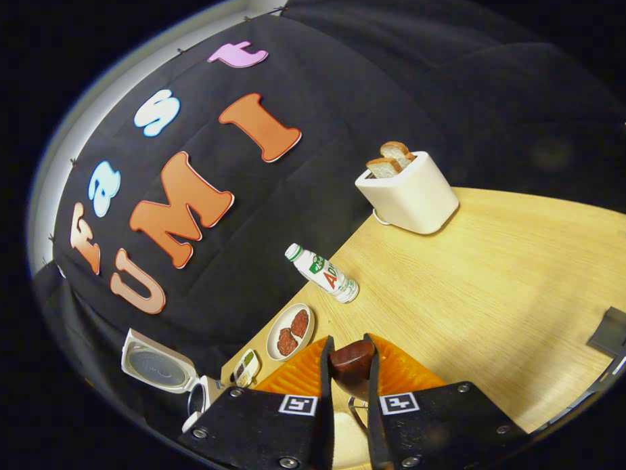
| viewer distance to the bottle at <323, 273> | 0.411 m |
| camera-to-toaster at <410, 189> distance | 0.343 m |
| viewer distance to the small dish at <246, 367> | 0.565 m |
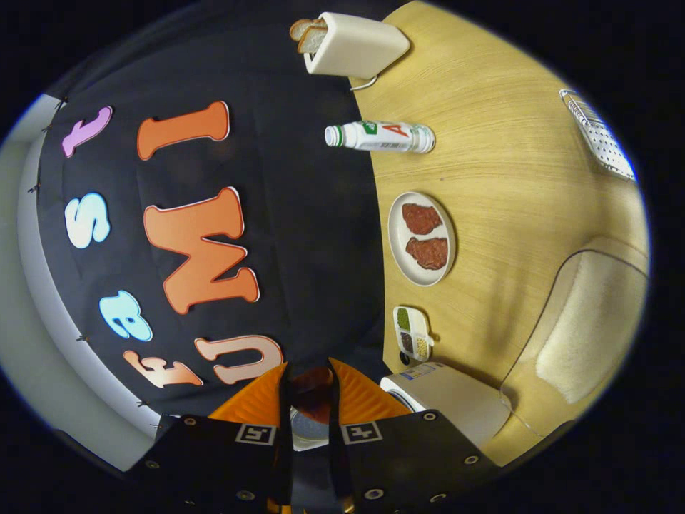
| viewer distance to the surface at <315, 378> | 0.112 m |
| camera-to-spoon at <312, 392> distance | 0.102 m |
| viewer distance to the small divided dish at <412, 334> | 0.564 m |
